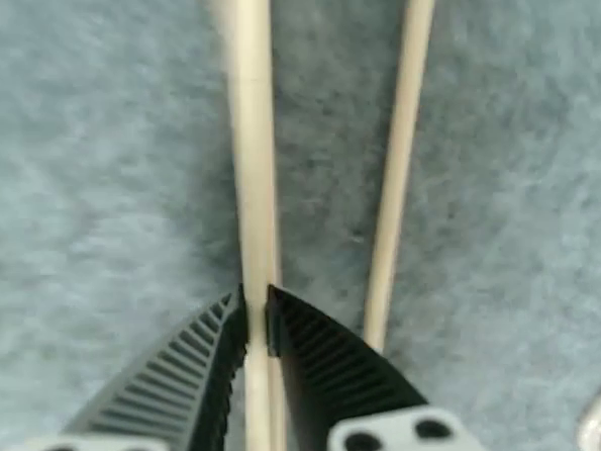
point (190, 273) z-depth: 5 in
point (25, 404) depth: 5 in
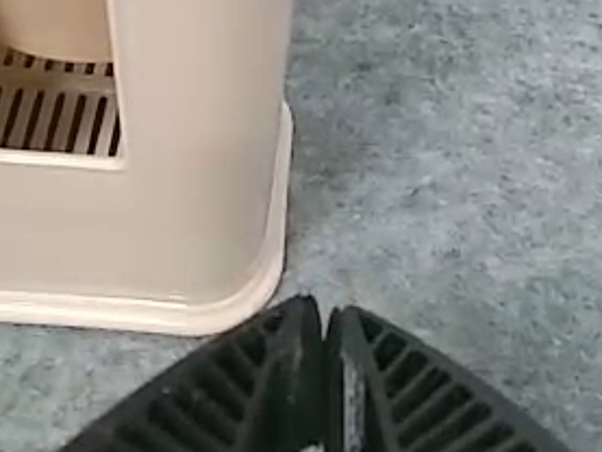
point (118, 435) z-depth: 4 in
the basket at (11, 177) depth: 6 in
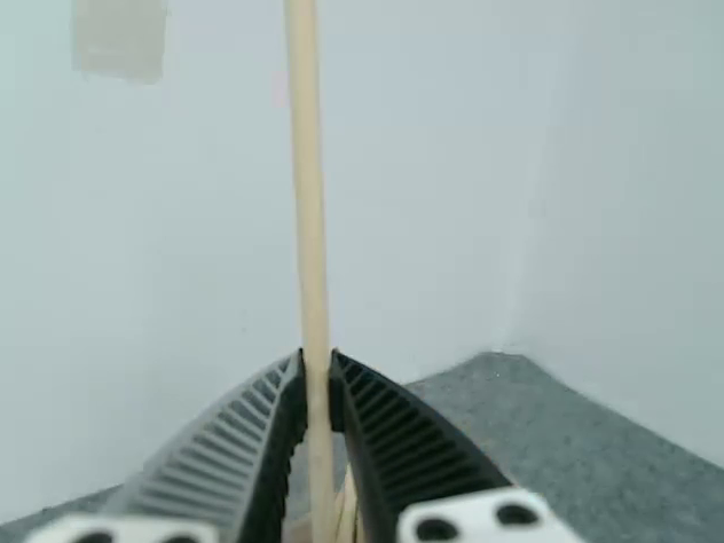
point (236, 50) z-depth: 16 in
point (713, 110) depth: 23 in
